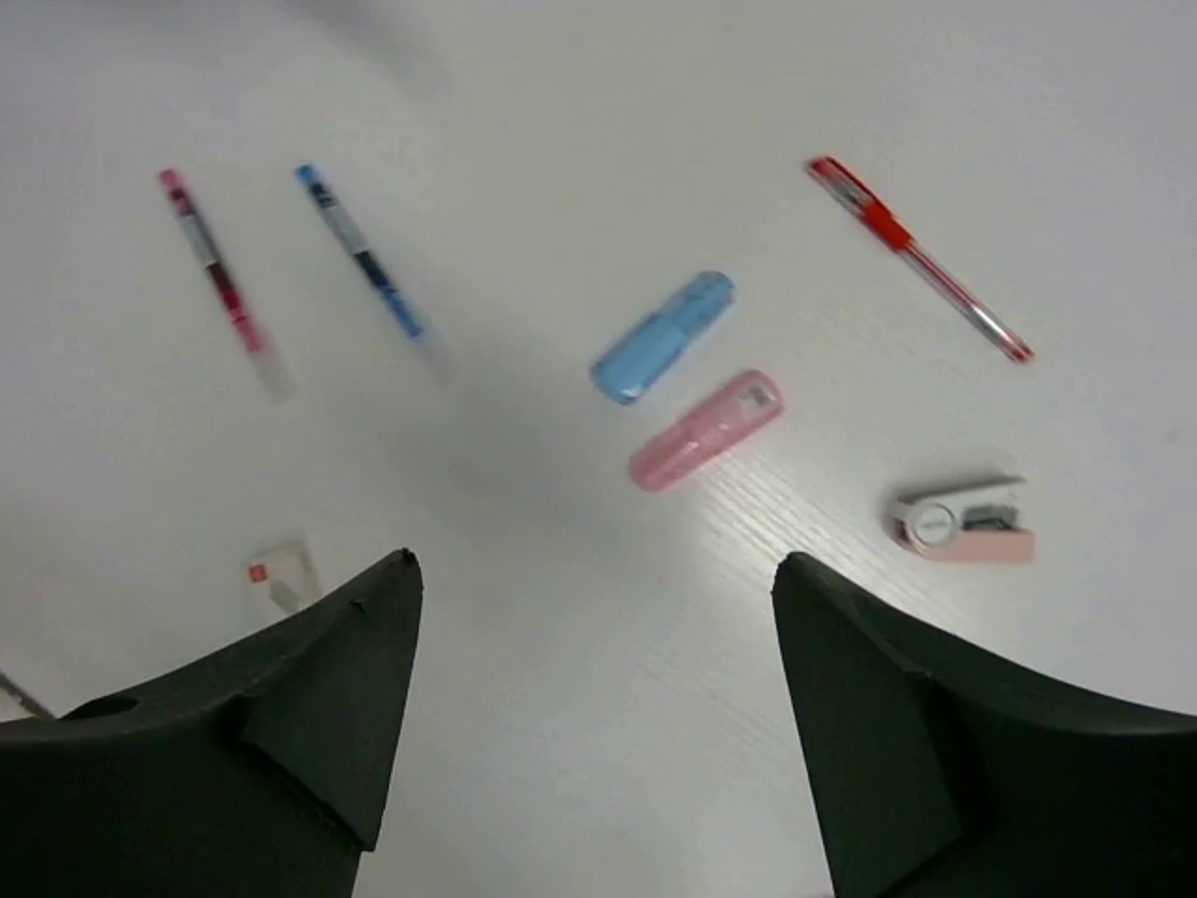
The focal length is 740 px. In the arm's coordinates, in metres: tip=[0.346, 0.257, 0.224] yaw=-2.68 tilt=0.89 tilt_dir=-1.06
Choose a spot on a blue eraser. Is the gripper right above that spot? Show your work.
Blue eraser: at (659, 341)
Spot straight below the gripper: (633, 513)
Error right in the image ≈ 0.015 m
Error up in the image ≈ 0.088 m
Image right, in the arm's axes = (cos(yaw), sin(yaw)) = (cos(-2.68), sin(-2.68)) = (-0.895, -0.445)
Image up, in the arm's axes = (-sin(yaw), cos(yaw)) = (0.445, -0.895)
Move = error right · image right + error up · image up = 0.015 · (-0.895, -0.445) + 0.088 · (0.445, -0.895) = (0.026, -0.085) m
Goal = tip + move = (0.346, 0.257) + (0.026, -0.085) = (0.372, 0.172) m
Distance to move = √(0.026² + (-0.085)²) = 0.089 m
Lined up (within 0.02 m)? 0.089 ≥ 0.02, so no
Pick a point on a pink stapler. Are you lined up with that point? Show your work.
Pink stapler: at (962, 524)
Spot straight below the gripper: (633, 513)
Error right in the image ≈ 0.161 m
Error up in the image ≈ -0.005 m
Image right, in the arm's axes = (cos(yaw), sin(yaw)) = (cos(-2.68), sin(-2.68)) = (-0.895, -0.445)
Image up, in the arm's axes = (-sin(yaw), cos(yaw)) = (0.445, -0.895)
Move = error right · image right + error up · image up = 0.161 · (-0.895, -0.445) + (-0.005) · (0.445, -0.895) = (-0.146, -0.067) m
Goal = tip + move = (0.346, 0.257) + (-0.146, -0.067) = (0.200, 0.190) m
Distance to move = √((-0.146)² + (-0.067)²) = 0.161 m
Lined up (within 0.02 m)? 0.161 ≥ 0.02, so no
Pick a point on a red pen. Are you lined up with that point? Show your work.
Red pen: at (825, 169)
Spot straight below the gripper: (633, 513)
Error right in the image ≈ 0.102 m
Error up in the image ≈ 0.177 m
Image right, in the arm's axes = (cos(yaw), sin(yaw)) = (cos(-2.68), sin(-2.68)) = (-0.895, -0.445)
Image up, in the arm's axes = (-sin(yaw), cos(yaw)) = (0.445, -0.895)
Move = error right · image right + error up · image up = 0.102 · (-0.895, -0.445) + 0.177 · (0.445, -0.895) = (-0.013, -0.204) m
Goal = tip + move = (0.346, 0.257) + (-0.013, -0.204) = (0.333, 0.053) m
Distance to move = √((-0.013)² + (-0.204)²) = 0.204 m
Lined up (within 0.02 m)? 0.204 ≥ 0.02, so no
